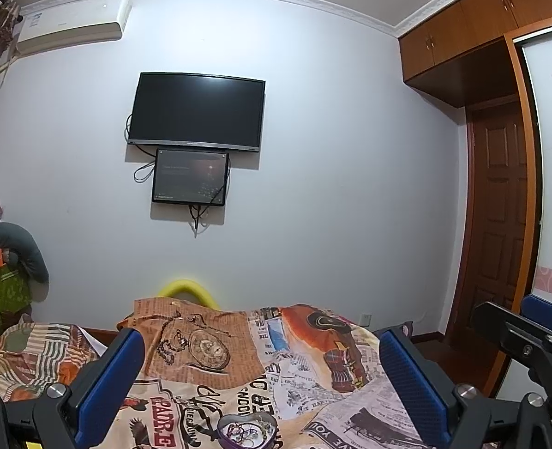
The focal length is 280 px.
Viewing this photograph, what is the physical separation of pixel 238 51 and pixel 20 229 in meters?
1.655

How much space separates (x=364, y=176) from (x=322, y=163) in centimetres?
31.0

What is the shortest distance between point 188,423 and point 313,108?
1718 millimetres

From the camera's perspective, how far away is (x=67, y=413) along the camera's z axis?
0.182 ft

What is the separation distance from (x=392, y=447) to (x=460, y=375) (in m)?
1.776

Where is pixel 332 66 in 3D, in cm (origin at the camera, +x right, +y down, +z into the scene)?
(39.1, -108.0, 168.9)

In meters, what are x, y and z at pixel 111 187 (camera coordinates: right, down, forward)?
(-0.921, -0.228, 1.394)

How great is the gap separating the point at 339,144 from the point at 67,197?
1.695 m

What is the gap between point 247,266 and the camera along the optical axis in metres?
1.619

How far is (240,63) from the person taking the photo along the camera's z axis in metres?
1.539

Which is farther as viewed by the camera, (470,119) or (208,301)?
(470,119)

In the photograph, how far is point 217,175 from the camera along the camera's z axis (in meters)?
1.474

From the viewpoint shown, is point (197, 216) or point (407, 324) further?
point (407, 324)

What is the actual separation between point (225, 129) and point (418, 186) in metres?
1.415

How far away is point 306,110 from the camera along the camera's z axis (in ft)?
5.447

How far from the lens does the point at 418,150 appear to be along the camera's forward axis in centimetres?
189.7

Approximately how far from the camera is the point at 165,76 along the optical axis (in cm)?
136.5

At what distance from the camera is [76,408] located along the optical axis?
0.057 metres

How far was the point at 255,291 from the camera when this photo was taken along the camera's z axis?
5.382 ft

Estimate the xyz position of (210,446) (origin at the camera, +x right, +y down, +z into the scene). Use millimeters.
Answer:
(-104, 360, 349)

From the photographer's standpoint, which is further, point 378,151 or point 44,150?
point 378,151
